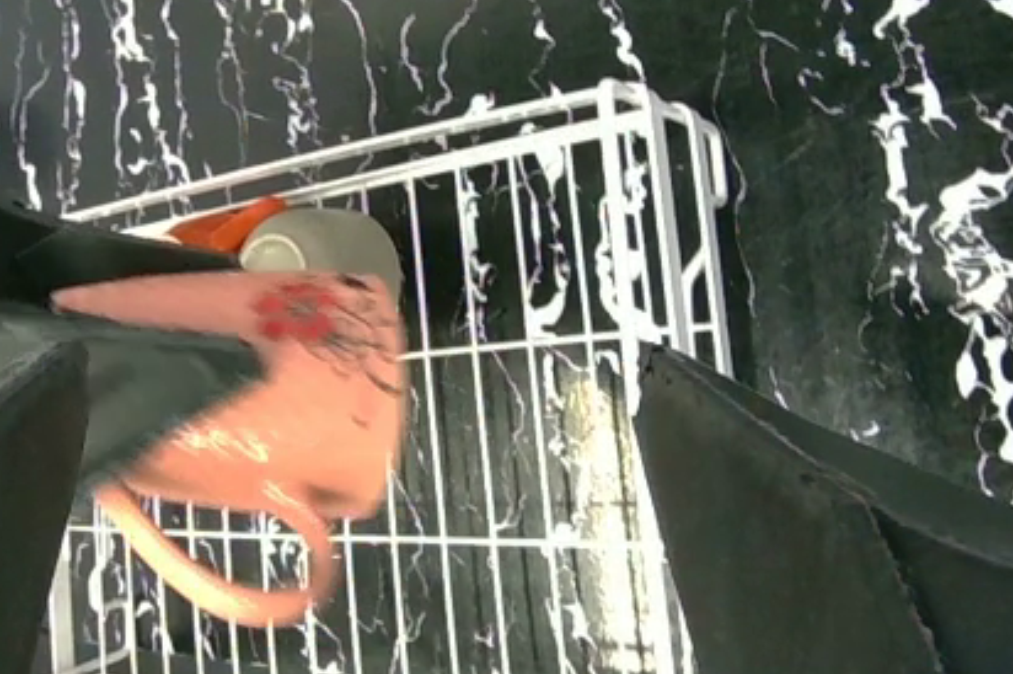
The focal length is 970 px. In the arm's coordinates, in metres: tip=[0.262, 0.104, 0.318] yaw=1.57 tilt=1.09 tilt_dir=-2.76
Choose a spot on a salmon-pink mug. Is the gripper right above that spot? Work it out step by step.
Salmon-pink mug: pixel (298, 448)
Going straight down, the gripper lands at: (787, 346)
Offset right in the picture ≈ -0.090 m
Offset up in the picture ≈ -0.027 m
Picture right, in the arm's axes = (cos(yaw), sin(yaw)) = (cos(1.57), sin(1.57)) = (0.001, 1.000)
Picture up, in the arm's axes = (-sin(yaw), cos(yaw)) = (-1.000, 0.001)
Move = offset right × picture right + offset up × picture up = -0.090 × (0.001, 1.000) + (-0.027) × (-1.000, 0.001) = (0.027, -0.090) m
New position = tip + move = (0.262, 0.104) + (0.027, -0.090) = (0.289, 0.014) m
Distance to move = √(0.027² + (-0.090)²) = 0.094 m
Lined up (within 0.02 m)? 0.094 ≥ 0.02, so no
